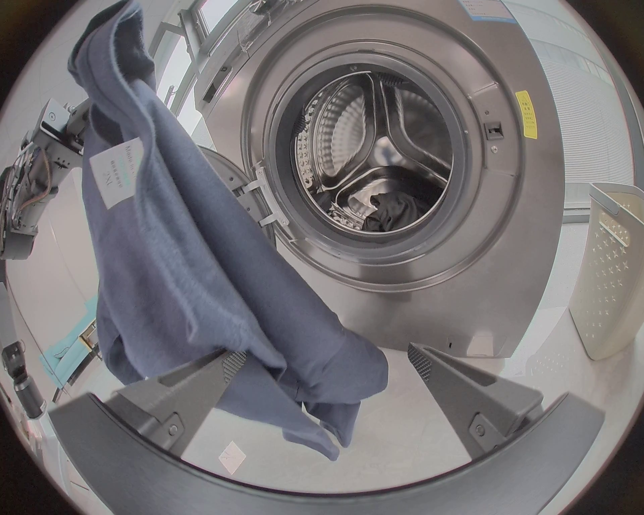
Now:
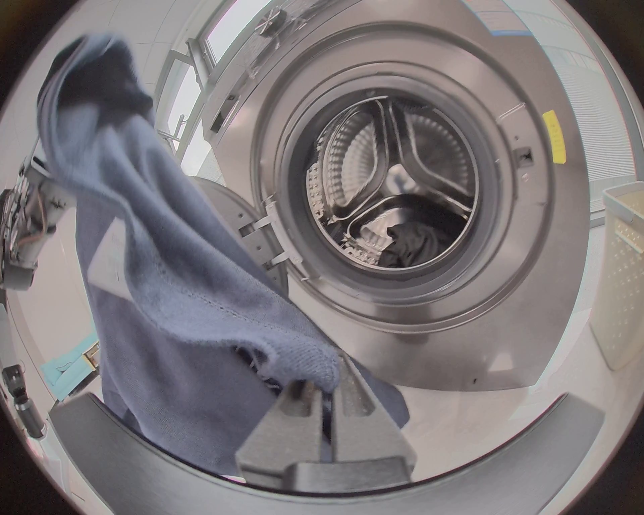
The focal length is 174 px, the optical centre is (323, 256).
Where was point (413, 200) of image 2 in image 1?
[399, 173]
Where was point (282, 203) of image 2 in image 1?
[271, 168]
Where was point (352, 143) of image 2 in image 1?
[342, 114]
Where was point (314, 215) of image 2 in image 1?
[302, 183]
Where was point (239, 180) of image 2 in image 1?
[230, 148]
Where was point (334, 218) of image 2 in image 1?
[323, 188]
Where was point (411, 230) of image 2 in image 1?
[393, 198]
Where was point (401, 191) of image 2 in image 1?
[389, 163]
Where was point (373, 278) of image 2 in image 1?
[355, 240]
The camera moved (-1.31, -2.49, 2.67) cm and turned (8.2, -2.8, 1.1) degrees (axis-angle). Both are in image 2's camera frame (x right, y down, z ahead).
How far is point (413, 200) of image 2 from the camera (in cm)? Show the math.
Match in image 1: (399, 173)
Lens distortion: too large to triangulate
Estimated depth ≈ 43.2 cm
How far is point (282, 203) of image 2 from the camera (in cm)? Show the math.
Match in image 1: (271, 168)
Lens distortion: too large to triangulate
Estimated depth ≈ 29.8 cm
